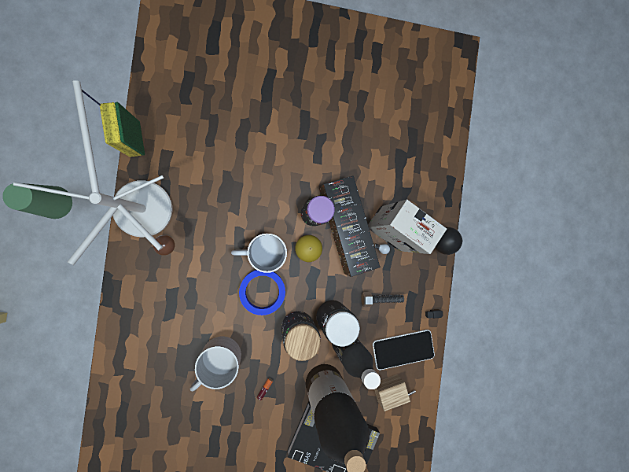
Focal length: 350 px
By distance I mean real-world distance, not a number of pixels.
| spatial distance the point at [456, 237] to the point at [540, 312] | 1111mm |
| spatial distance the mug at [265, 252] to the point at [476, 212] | 1131mm |
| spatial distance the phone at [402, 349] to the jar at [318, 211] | 415mm |
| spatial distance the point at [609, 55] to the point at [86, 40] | 2290mm |
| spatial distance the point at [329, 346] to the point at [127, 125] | 637mm |
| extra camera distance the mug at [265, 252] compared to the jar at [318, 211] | 111mm |
